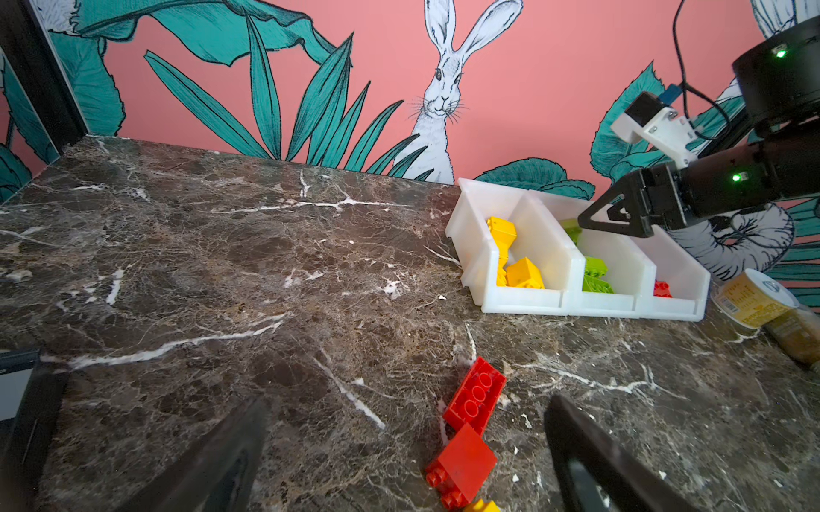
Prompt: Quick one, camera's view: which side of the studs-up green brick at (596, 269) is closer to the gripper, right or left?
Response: Left.

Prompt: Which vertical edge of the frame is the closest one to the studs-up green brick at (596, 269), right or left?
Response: Right.

